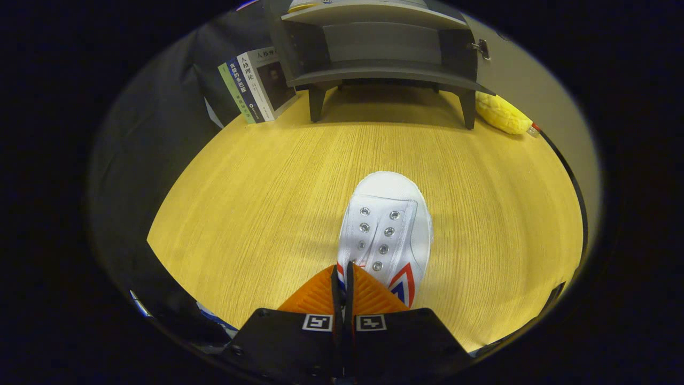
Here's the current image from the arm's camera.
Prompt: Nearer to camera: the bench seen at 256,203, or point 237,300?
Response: point 237,300

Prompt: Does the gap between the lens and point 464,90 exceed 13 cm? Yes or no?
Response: yes

